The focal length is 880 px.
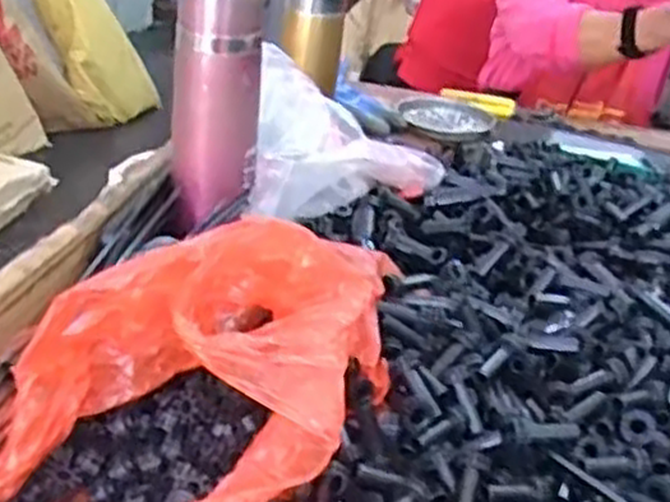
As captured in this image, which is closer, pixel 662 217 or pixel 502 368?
pixel 502 368

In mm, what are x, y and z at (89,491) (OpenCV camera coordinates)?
(-129, 127, 464)

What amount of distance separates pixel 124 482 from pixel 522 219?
1.208ft

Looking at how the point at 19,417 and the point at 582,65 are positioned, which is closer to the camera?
the point at 19,417

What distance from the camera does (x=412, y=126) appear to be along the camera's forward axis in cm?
109.1

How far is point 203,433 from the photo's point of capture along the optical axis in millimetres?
495

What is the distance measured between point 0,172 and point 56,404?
6.703ft

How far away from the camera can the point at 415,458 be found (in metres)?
0.461

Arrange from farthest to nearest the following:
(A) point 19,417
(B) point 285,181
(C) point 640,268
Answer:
(C) point 640,268, (B) point 285,181, (A) point 19,417

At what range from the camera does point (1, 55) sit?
259.0cm

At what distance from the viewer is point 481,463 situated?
0.459 meters

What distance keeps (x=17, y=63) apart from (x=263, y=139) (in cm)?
229.9

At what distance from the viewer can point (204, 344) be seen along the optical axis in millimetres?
415

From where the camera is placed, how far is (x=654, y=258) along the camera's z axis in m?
0.681

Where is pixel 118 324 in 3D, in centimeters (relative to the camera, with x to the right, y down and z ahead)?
(-11.9, 4.0, 48.5)

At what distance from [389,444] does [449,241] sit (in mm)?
237

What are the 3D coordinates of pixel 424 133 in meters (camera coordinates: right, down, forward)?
(0.110, -0.145, 1.080)

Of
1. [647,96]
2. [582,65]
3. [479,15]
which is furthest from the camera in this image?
[479,15]

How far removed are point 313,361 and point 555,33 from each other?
0.941 meters

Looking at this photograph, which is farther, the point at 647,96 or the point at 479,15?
the point at 479,15

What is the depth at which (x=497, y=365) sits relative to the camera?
49.6 cm

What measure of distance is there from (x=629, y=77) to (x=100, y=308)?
121.4cm

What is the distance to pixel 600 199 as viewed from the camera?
2.434ft
